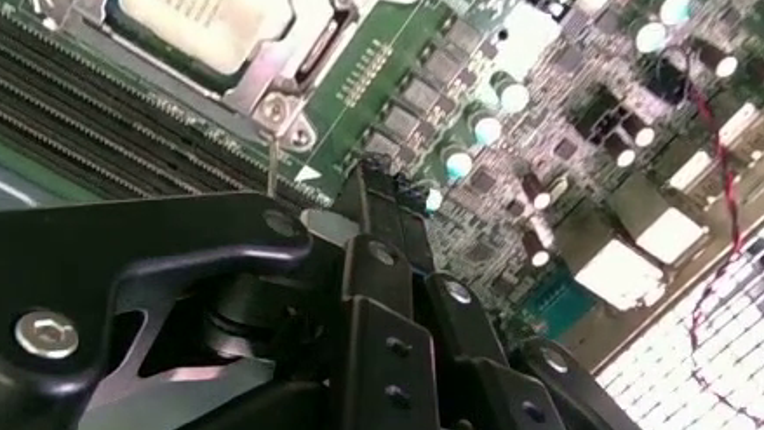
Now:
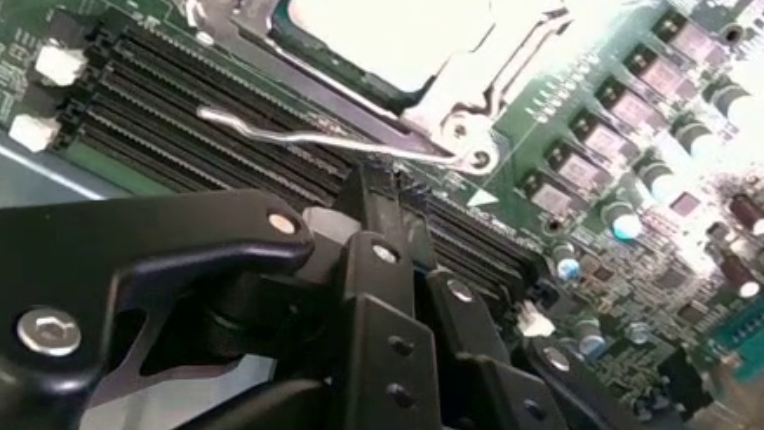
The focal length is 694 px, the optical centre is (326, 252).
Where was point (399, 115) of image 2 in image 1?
[222, 96]
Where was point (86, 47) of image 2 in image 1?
out of view
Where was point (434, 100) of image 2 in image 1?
[250, 82]
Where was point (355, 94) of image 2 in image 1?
[184, 77]
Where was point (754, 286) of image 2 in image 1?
[544, 255]
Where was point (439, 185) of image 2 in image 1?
[268, 161]
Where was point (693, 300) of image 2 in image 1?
[503, 272]
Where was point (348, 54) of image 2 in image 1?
[174, 41]
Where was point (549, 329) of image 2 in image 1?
hidden
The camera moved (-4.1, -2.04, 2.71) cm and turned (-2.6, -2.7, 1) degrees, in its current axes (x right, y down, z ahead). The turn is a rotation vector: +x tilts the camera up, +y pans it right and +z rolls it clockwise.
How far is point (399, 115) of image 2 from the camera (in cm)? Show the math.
Same point in image 1: (222, 96)
Lens distortion: small
With the camera's turn undone = (222, 96) rotated by (2.6, 2.7, -1) degrees = (251, 65)
Disparity in x = 251 - 399 = -148 px
Pixels from centre = 251 - 326 = -75 px
Depth = (focal length * move right - pixels from centre * move ahead) / disparity = (694 * (-4.1) - (-75) * 2.71) / (-148) = (-2845.4 - (-203.25)) / (-148) = -2642.15 / (-148) = 17.9 cm
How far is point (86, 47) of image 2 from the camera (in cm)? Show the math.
Same point in image 1: out of view, so can't triangulate
Estimated depth: about 16.4 cm
